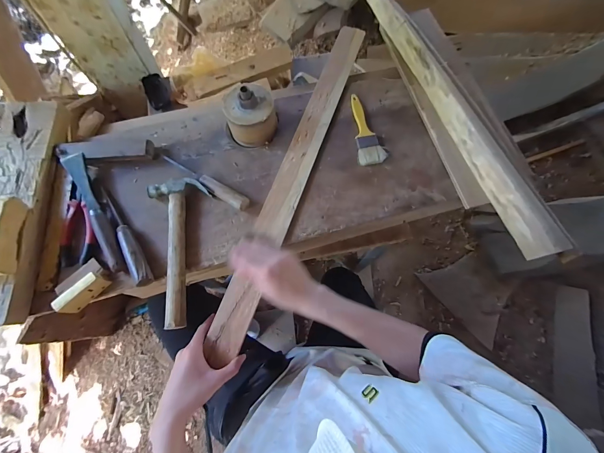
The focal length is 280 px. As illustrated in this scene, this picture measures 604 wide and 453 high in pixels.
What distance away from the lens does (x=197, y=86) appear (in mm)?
740

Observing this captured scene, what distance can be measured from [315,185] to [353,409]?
400 millimetres

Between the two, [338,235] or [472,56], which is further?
[472,56]

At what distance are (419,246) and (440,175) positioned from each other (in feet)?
2.581

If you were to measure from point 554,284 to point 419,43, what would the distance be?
46.05 inches

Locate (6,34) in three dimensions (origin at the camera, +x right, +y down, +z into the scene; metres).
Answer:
(-0.752, -0.488, 0.708)

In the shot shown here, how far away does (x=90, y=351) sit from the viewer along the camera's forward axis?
127.0cm

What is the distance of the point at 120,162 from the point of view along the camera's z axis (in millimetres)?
596

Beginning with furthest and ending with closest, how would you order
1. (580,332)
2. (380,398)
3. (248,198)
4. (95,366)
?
(95,366) → (580,332) → (248,198) → (380,398)

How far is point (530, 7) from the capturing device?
155.1 centimetres

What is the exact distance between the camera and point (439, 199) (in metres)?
0.555

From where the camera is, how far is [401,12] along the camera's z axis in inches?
25.51

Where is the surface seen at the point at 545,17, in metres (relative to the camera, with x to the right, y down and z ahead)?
(1.344, -1.157, 1.538)

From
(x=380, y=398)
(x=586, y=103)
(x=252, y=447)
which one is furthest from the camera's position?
(x=586, y=103)

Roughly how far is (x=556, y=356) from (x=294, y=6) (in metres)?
1.969

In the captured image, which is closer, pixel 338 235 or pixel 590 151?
pixel 338 235

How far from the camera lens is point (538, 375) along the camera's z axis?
1.065m

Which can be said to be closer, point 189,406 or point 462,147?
point 189,406

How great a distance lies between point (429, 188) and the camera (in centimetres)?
57.6

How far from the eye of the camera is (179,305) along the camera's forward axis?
19.19 inches

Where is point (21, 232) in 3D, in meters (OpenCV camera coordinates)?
(-0.508, 0.011, 0.503)

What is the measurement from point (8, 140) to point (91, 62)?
0.285 metres

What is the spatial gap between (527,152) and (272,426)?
1.711m
